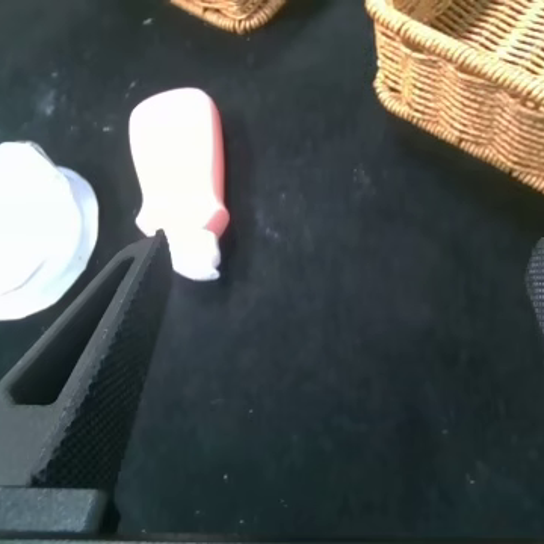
**8 cm of clearance, enough for the bottle @ (176, 123)? Write 1 for yes and 0 for no.**
1

**Estimate how far from the lens the bottle @ (176, 123) is. Answer in cm. Roughly is fine.**
28

